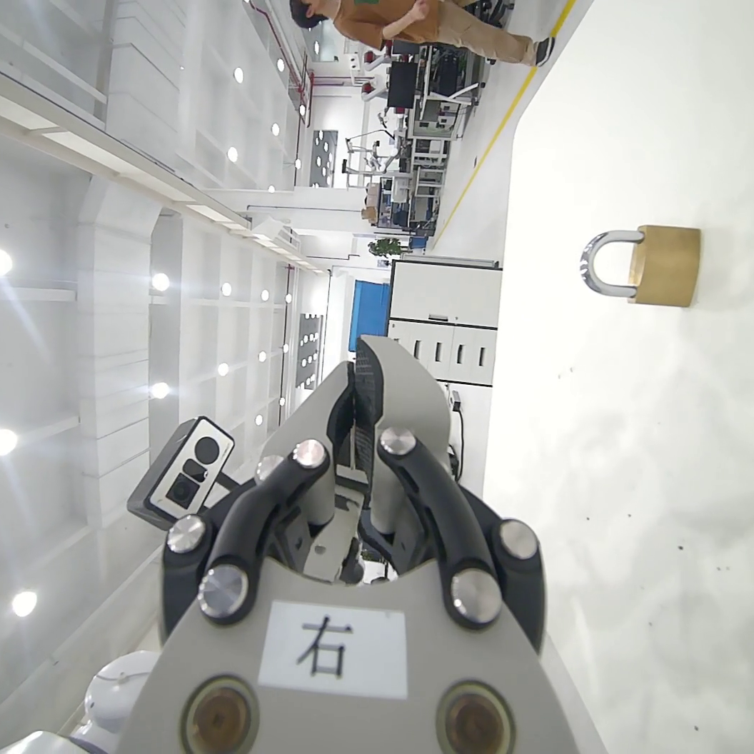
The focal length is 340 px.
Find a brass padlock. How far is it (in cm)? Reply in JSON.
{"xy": [657, 265], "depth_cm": 17.7}
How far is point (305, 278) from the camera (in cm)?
628.0
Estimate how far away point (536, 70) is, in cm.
215.3
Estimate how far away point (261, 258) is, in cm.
581.0
